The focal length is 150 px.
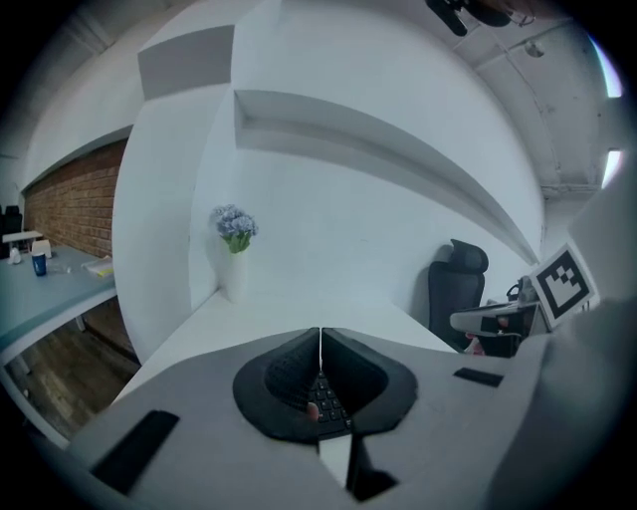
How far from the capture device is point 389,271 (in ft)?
2.180

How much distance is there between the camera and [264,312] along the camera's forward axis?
440 mm

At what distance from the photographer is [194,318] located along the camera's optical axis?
31.7 centimetres

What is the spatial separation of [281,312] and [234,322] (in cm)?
15.0

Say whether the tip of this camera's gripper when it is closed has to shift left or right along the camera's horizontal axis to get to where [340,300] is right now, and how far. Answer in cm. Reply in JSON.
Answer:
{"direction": "right", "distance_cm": 8.3}

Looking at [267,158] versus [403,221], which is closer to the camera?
[267,158]

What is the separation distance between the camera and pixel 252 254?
0.538 meters

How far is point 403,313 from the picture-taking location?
0.592 m

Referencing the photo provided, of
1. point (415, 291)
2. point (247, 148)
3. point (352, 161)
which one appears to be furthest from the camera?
point (415, 291)

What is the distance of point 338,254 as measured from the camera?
602 mm

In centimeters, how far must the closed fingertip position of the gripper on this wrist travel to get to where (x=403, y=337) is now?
45.2

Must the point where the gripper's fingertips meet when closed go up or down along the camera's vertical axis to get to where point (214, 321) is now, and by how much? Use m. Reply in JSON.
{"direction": "down", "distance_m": 0.127}

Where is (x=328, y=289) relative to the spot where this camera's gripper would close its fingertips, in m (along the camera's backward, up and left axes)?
(-0.509, -0.096, -0.029)

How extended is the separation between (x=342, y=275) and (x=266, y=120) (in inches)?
28.03

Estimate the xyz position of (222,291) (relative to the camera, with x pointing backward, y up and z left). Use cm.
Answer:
(-50.0, -14.1, 36.7)

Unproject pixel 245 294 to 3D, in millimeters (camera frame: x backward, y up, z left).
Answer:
(-479, -140, 258)

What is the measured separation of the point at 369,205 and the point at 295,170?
0.331 meters

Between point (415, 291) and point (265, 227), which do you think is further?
point (415, 291)

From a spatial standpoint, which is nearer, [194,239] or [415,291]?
[194,239]

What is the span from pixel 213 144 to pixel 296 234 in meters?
0.401

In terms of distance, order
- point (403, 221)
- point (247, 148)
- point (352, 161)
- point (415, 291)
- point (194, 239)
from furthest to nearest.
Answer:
point (415, 291)
point (403, 221)
point (352, 161)
point (247, 148)
point (194, 239)

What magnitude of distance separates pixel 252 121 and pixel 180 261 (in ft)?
1.877

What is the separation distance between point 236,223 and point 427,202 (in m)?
0.849

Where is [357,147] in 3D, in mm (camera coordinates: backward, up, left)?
(-547, 447, -159)

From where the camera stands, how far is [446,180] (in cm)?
65.8

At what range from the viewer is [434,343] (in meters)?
0.379

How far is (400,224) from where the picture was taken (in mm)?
639
